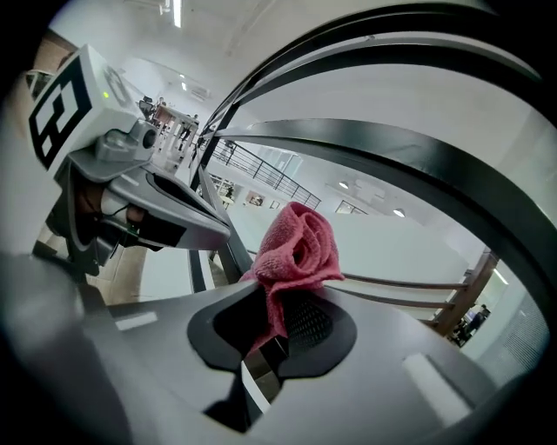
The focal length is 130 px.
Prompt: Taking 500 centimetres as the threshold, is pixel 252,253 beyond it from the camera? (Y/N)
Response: N.

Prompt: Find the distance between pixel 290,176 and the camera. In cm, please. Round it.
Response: 587 centimetres or so.

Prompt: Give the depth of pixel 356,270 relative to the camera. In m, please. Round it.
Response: Maybe 1.11 metres.

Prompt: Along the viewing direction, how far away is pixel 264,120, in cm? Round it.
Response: Roughly 396 centimetres.

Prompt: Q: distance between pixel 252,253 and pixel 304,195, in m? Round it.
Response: I get 5.18 metres.

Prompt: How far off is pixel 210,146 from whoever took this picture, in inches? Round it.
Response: 20 inches from the camera.

